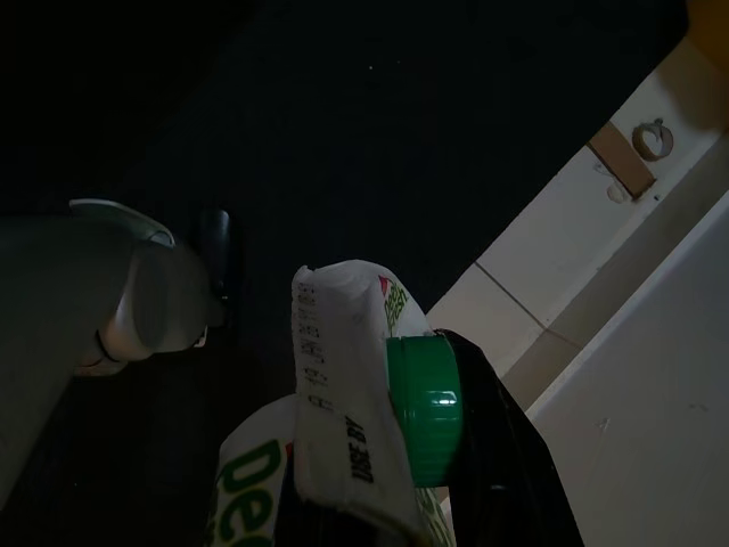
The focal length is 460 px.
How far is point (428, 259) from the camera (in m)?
0.676
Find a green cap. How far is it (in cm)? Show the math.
Pixel: (425, 406)
Edge pixels: (420, 336), (434, 487)
Size in pixels = sqrt((434 - 420)^2 + (487 - 336)^2) = 152 px
Physical size ≈ 2.3 cm
Depth = focal length * physical size / size in pixels = 460 * 2.3 / 152 = 7.0 cm
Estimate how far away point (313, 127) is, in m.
0.618
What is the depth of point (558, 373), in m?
0.638
